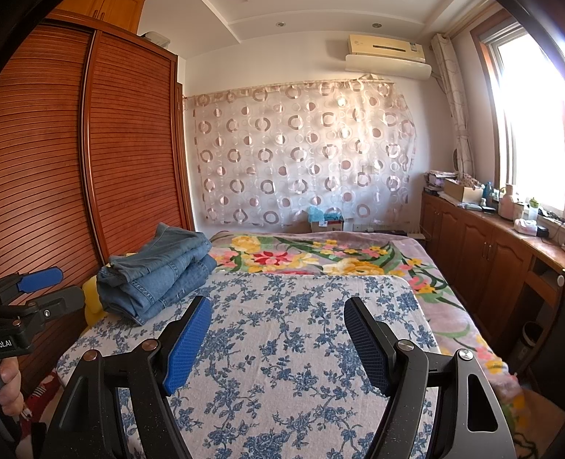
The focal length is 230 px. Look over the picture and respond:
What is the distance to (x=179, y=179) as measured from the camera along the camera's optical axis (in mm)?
1329

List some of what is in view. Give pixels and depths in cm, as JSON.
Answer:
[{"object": "jeans", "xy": [158, 274], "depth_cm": 39.3}]

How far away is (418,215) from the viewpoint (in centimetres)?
196.7

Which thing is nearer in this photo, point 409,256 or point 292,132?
point 409,256

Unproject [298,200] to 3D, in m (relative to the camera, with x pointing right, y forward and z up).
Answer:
(0.156, 2.162, 0.273)

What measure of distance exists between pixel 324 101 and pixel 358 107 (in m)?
0.310

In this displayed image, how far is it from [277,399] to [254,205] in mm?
2076

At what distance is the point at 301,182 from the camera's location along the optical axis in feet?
6.932

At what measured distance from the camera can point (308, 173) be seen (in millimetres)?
2080

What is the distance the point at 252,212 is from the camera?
226.2 cm

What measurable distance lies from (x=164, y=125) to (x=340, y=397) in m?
1.457

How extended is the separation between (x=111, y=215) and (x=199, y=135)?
1609mm

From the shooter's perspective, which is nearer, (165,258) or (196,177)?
(165,258)

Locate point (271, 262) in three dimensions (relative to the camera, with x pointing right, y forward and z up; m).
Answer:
(-0.058, 1.202, -0.175)

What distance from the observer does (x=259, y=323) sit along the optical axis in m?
0.383

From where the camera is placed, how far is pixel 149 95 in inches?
37.23

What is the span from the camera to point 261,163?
2110 mm

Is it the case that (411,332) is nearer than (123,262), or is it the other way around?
(411,332)
